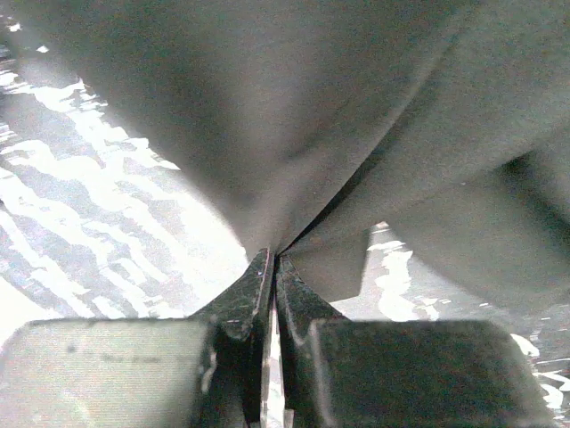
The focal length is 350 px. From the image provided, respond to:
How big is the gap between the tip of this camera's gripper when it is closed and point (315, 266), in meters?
0.09

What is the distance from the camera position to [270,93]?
21.7cm

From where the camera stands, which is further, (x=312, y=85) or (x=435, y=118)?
(x=312, y=85)

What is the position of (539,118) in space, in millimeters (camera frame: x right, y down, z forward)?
(123, -46, 163)

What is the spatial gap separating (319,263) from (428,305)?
8.0 cm

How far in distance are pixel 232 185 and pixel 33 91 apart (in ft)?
0.57

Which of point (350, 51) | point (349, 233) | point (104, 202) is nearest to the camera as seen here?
point (350, 51)

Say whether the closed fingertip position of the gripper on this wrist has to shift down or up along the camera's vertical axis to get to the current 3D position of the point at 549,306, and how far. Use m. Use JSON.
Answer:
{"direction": "down", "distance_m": 0.036}

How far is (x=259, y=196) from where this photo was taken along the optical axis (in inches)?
9.57

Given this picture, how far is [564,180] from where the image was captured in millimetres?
174

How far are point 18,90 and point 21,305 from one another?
0.724 ft

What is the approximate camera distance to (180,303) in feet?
0.97

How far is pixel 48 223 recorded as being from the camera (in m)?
0.31

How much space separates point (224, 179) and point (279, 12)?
0.358 feet

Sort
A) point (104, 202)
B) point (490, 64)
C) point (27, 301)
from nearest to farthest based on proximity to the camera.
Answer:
point (490, 64), point (104, 202), point (27, 301)

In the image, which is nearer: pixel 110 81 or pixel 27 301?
pixel 110 81

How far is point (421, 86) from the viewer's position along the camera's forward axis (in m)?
0.18

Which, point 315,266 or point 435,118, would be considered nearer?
point 435,118

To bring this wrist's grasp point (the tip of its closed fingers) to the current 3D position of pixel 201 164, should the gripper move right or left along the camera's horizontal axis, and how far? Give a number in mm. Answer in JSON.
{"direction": "left", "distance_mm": 52}

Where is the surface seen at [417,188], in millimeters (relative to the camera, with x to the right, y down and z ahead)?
(76, -15, 192)

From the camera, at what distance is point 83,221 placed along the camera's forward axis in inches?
11.62

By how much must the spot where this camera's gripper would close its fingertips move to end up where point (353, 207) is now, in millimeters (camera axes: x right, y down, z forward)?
(46, -24, 56)

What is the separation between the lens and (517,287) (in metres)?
0.20

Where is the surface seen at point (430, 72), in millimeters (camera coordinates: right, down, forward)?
(79, -75, 181)

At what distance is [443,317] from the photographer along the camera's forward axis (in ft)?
0.77

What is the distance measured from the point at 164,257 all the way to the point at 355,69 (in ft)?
0.65

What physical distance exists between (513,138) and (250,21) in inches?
6.10
